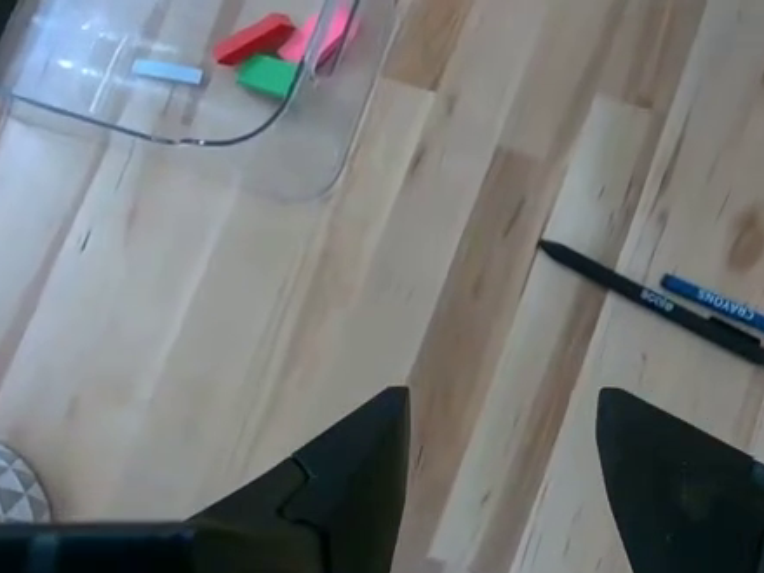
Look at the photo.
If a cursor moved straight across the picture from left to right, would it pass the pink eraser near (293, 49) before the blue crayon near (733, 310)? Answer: yes
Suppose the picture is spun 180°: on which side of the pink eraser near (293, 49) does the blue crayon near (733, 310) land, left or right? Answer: left
